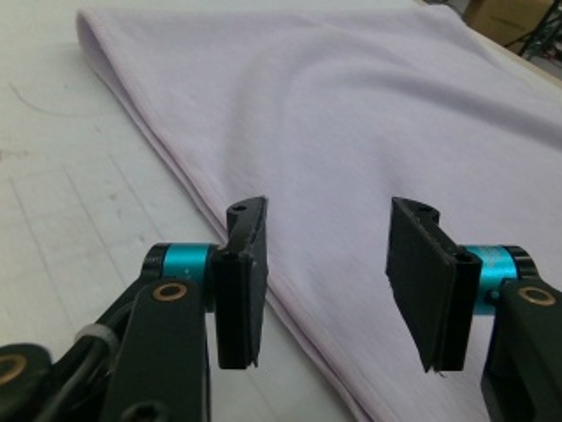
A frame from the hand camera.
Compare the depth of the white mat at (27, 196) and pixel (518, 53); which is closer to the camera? the white mat at (27, 196)
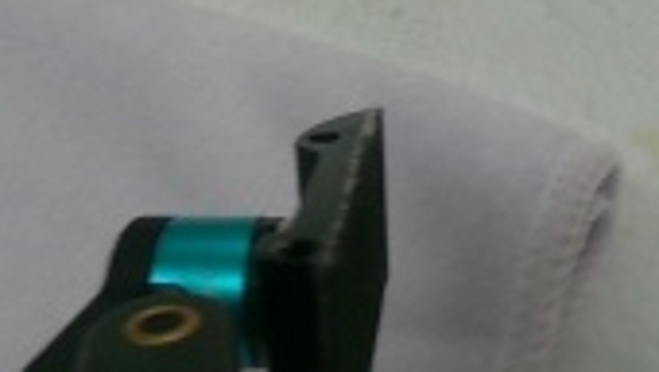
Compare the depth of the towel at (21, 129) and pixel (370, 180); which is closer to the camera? pixel (370, 180)
